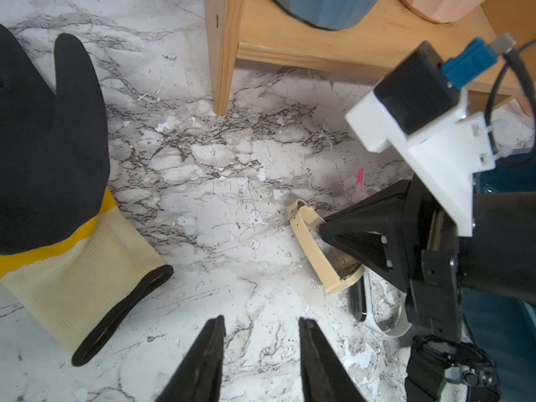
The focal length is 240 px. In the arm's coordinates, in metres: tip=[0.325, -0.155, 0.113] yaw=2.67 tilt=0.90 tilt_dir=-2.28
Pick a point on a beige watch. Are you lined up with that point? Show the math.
Beige watch: pixel (311, 245)
Going straight down, the gripper lands at: (223, 315)
Gap right in the picture ≈ 0.065 m
Gap up in the picture ≈ 0.049 m
Picture right, in the arm's axes = (cos(yaw), sin(yaw)) = (cos(2.67), sin(2.67)) = (-0.891, 0.454)
Picture up, in the arm's axes = (-sin(yaw), cos(yaw)) = (-0.454, -0.891)
Move = gap right · picture right + gap up · picture up = 0.065 · (-0.891, 0.454) + 0.049 · (-0.454, -0.891) = (-0.080, -0.014) m
New position = tip + move = (0.325, -0.155) + (-0.080, -0.014) = (0.245, -0.169) m
Length of the move = √((-0.080)² + (-0.014)²) = 0.081 m
Lined up (within 0.02 m)? 0.081 ≥ 0.02, so no
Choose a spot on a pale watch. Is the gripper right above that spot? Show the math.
Pale watch: pixel (367, 308)
Going straight down, the gripper lands at: (223, 315)
Gap right in the picture ≈ 0.118 m
Gap up in the picture ≈ 0.003 m
Picture right, in the arm's axes = (cos(yaw), sin(yaw)) = (cos(2.67), sin(2.67)) = (-0.891, 0.454)
Picture up, in the arm's axes = (-sin(yaw), cos(yaw)) = (-0.454, -0.891)
Move = gap right · picture right + gap up · picture up = 0.118 · (-0.891, 0.454) + 0.003 · (-0.454, -0.891) = (-0.106, 0.051) m
New position = tip + move = (0.325, -0.155) + (-0.106, 0.051) = (0.219, -0.104) m
Length of the move = √((-0.106)² + 0.051²) = 0.118 m
Lined up (within 0.02 m)? 0.118 ≥ 0.02, so no
